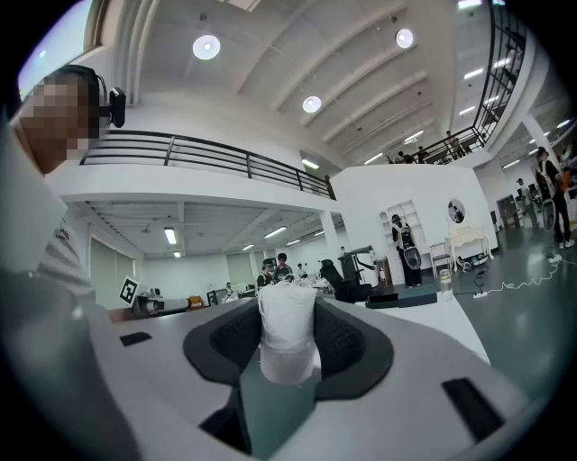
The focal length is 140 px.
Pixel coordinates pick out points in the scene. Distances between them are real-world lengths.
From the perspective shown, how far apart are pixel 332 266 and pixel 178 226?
355.5 cm

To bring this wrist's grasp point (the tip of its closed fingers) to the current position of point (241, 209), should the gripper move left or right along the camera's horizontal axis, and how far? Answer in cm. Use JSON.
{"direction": "left", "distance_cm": 109.1}

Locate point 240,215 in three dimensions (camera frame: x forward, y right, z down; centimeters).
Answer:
(324.0, -123.2, -38.3)

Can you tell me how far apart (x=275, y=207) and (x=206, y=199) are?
1.348m

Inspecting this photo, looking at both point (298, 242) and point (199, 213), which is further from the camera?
point (298, 242)

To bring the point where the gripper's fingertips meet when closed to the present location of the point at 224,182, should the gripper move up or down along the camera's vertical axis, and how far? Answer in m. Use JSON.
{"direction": "up", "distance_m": 0.834}

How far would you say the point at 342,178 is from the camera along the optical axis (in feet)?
13.572

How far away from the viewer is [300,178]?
3724 millimetres

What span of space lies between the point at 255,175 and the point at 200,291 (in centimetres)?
559.9

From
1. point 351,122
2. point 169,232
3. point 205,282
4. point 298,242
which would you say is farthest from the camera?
point 298,242

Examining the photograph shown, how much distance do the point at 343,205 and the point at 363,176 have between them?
1.074 metres

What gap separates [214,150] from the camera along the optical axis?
2148 mm

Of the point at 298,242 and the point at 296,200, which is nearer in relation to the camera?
the point at 296,200

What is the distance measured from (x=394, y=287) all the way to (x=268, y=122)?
18.439 feet

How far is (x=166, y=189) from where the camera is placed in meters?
1.397

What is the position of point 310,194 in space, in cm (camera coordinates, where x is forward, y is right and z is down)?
(334.7, 52.4, -91.7)

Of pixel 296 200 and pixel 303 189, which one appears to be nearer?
pixel 296 200

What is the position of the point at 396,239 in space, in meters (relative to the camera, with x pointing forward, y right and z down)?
(2.423, 2.233, 0.169)

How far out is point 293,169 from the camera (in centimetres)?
353.5

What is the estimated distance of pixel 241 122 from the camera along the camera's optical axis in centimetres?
286.4

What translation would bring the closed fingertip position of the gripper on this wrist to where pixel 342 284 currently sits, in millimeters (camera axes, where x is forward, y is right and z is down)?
(1884, 835, 804)

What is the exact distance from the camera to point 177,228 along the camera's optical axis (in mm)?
2777

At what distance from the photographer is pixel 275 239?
6.159 metres

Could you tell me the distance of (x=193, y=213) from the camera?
98.66 inches

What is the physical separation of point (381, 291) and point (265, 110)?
6.045 meters

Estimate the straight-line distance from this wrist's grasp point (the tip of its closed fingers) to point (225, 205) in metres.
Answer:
2.889

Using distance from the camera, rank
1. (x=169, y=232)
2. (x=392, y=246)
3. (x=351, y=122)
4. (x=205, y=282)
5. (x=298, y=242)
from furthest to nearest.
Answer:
(x=298, y=242) > (x=205, y=282) > (x=351, y=122) > (x=392, y=246) > (x=169, y=232)
